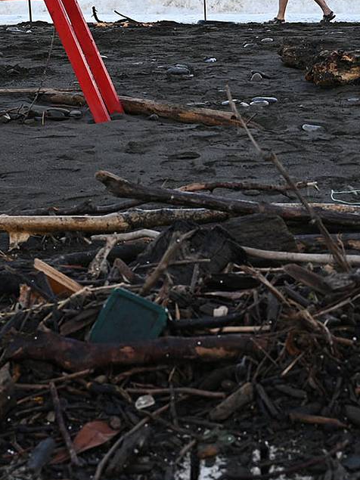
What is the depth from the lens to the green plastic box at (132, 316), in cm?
272.1
